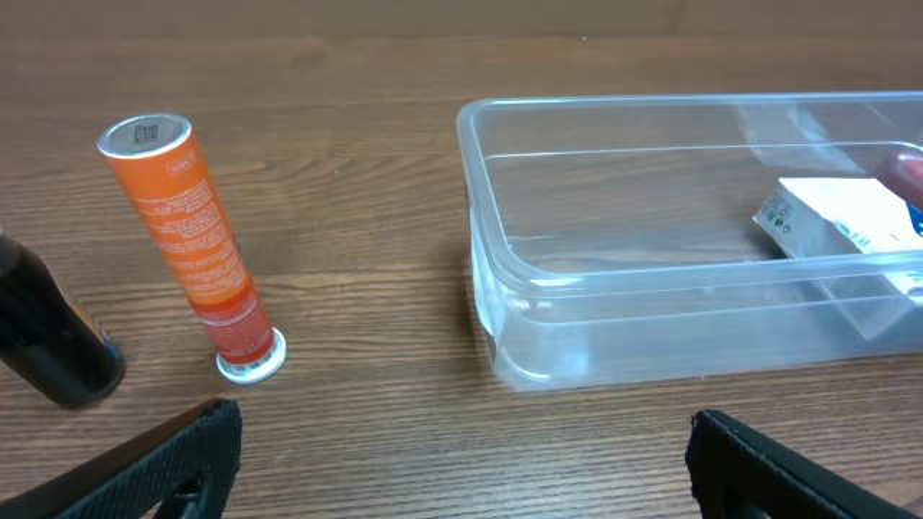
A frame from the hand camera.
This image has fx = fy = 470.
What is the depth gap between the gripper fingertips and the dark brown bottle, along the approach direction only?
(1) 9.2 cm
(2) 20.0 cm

(1) 9.2 cm

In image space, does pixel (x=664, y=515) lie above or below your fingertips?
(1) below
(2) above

(1) below

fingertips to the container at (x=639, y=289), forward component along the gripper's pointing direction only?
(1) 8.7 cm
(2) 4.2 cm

(1) 8.7 cm

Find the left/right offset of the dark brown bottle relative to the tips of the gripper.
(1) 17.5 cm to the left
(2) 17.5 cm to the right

(1) 17.5 cm to the left

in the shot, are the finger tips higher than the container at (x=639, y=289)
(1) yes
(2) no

(2) no

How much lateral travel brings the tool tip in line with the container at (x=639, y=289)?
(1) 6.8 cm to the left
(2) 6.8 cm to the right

(2) 6.8 cm to the right

